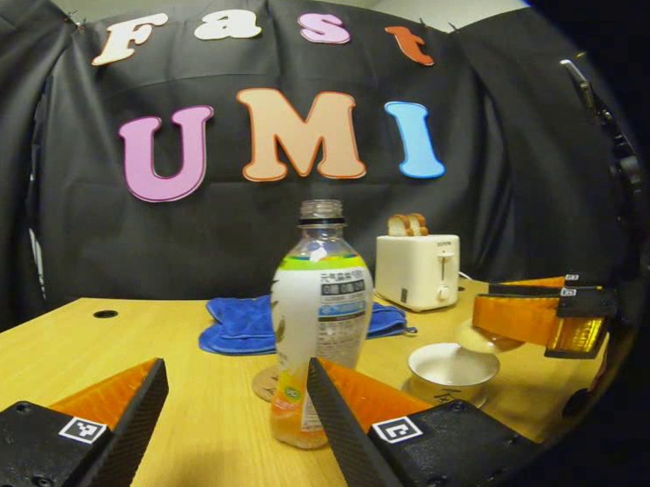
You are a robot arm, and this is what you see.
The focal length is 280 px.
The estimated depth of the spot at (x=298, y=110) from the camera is 0.707 metres.
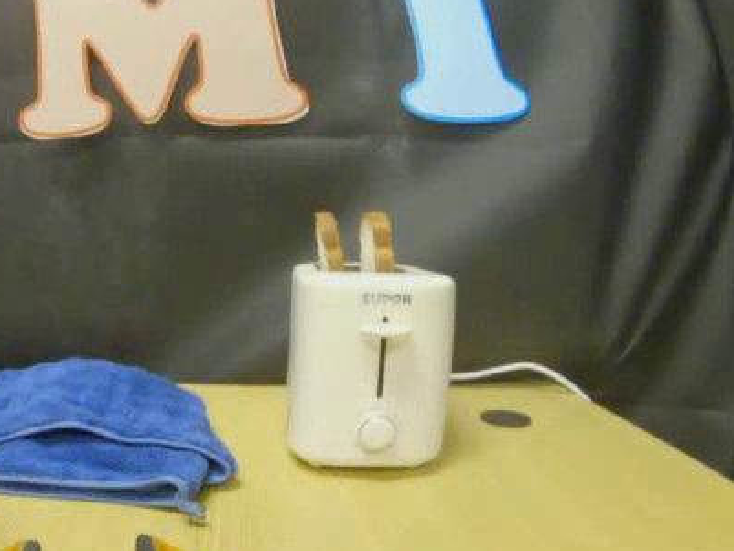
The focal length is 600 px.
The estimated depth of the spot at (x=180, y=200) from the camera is 0.730 metres.
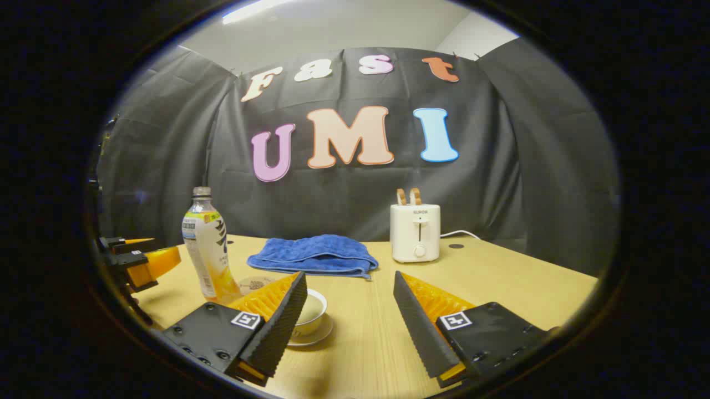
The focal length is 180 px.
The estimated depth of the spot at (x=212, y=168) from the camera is 0.858 metres.
